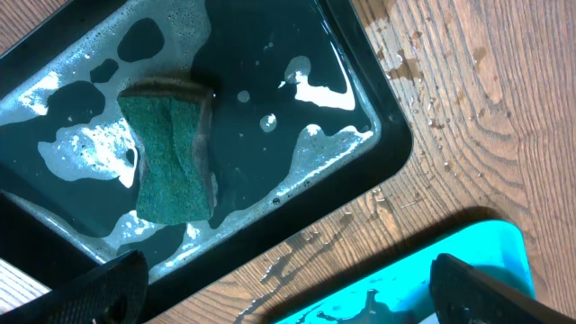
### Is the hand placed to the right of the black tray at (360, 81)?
no

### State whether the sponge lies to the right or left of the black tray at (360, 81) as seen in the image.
left

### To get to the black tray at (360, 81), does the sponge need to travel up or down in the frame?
up

